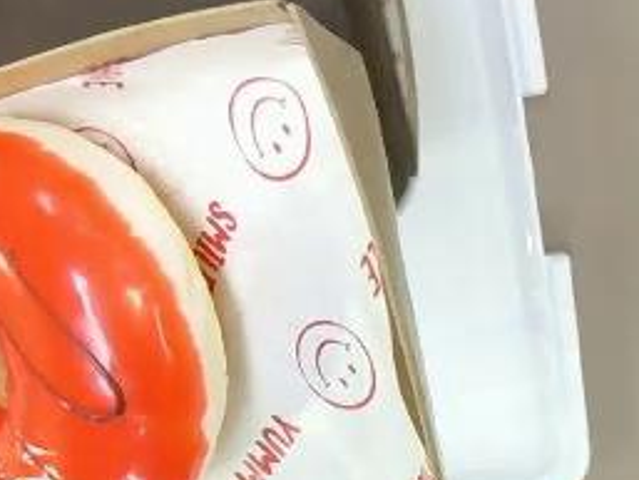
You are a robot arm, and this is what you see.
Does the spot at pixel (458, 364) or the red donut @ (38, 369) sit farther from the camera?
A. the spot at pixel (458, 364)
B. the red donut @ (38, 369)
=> A. the spot at pixel (458, 364)
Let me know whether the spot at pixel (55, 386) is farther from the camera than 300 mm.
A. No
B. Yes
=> A. No
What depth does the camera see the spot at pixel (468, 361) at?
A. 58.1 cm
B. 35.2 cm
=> A. 58.1 cm
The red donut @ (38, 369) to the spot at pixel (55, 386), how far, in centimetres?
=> 0.4 cm
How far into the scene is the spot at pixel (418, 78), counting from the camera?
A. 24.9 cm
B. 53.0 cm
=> B. 53.0 cm
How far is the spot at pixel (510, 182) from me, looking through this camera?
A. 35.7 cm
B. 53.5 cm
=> B. 53.5 cm
